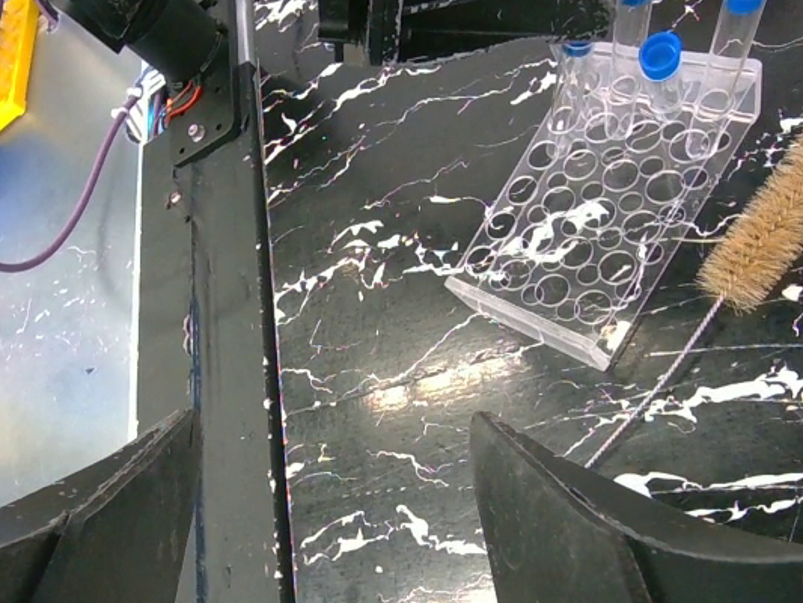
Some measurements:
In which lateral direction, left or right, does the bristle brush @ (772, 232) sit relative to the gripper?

right

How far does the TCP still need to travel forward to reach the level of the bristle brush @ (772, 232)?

9.7 cm

